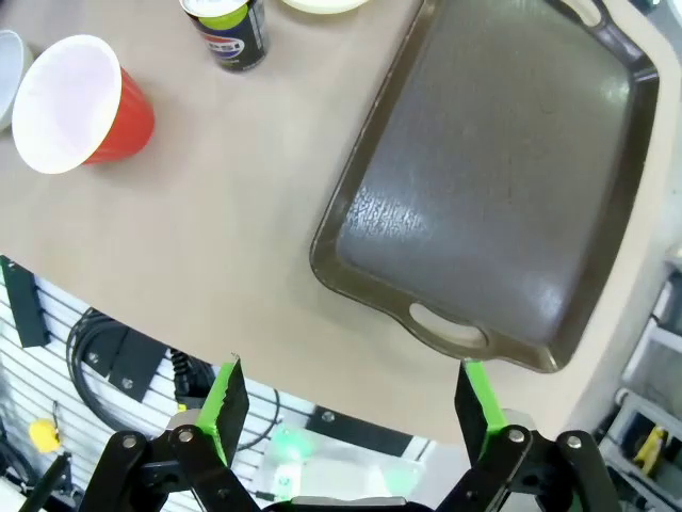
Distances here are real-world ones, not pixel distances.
1. Could you work out the distance between the spot at pixel (396, 385) and the spot at pixel (270, 162)? Roughly is fine.
Roughly 24 centimetres.
2. From where the camera stands, is the spot at pixel (389, 479) or the spot at pixel (270, 162) closer?
The spot at pixel (270, 162).
3. From this vantage point, how far off is the spot at pixel (404, 482)? Roughly is fine.
Roughly 54 centimetres.
4. What's the z-distance of the spot at pixel (208, 204) from the camera? Roughly is fine.
Roughly 32 centimetres.
